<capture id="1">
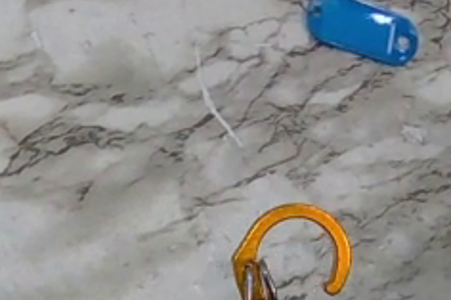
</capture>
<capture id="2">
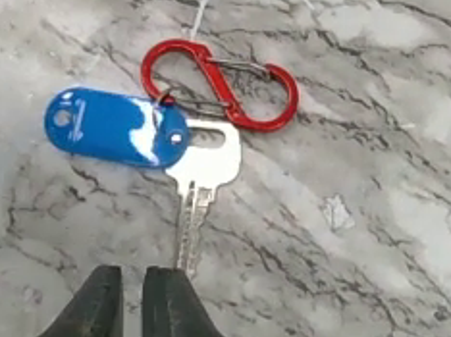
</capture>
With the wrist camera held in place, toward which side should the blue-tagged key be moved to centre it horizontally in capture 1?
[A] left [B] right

A

